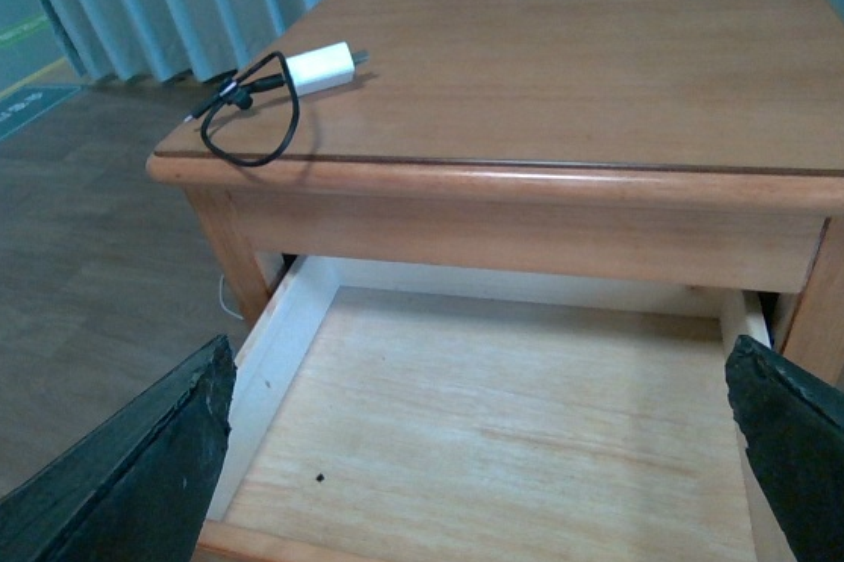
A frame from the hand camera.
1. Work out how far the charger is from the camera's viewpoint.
44.1 cm
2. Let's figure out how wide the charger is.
2.8 cm
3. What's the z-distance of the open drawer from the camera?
48.2 cm
